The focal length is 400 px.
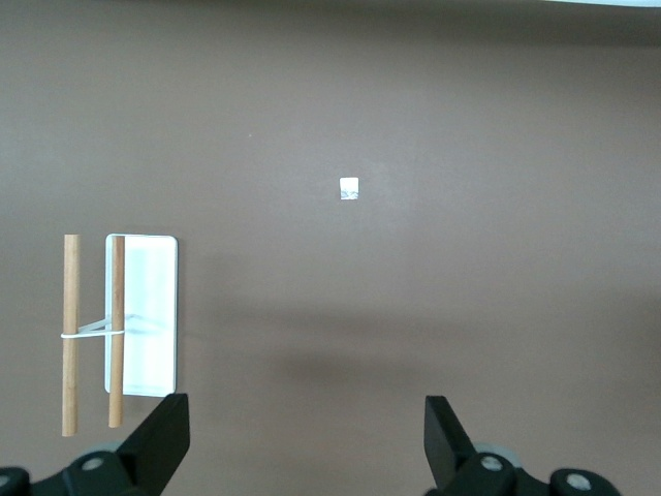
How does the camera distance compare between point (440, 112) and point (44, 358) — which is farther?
point (44, 358)

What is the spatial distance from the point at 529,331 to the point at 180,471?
21.99 inches

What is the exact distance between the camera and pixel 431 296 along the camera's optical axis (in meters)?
0.570

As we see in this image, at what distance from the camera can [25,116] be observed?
1.951 feet

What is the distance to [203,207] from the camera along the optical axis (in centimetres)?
58.4

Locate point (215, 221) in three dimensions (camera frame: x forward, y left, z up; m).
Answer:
(0.584, 0.173, 0.045)

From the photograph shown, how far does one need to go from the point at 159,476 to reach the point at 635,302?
2.097 feet

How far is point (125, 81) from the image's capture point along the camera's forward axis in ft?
1.913

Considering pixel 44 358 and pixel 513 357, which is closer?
pixel 513 357

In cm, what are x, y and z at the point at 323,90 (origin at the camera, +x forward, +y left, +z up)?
(56.6, 1.4, 23.0)

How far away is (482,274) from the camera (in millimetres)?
564

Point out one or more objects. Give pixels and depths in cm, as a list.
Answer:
- small white tag (350, 188): 57.0 cm
- tray (150, 311): 59.0 cm

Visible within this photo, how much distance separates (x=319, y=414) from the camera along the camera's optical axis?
587mm

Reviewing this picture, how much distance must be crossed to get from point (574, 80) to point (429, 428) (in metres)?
0.584

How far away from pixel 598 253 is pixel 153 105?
0.670 meters

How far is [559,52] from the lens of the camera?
54.4 centimetres

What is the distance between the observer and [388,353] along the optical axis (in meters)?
0.577
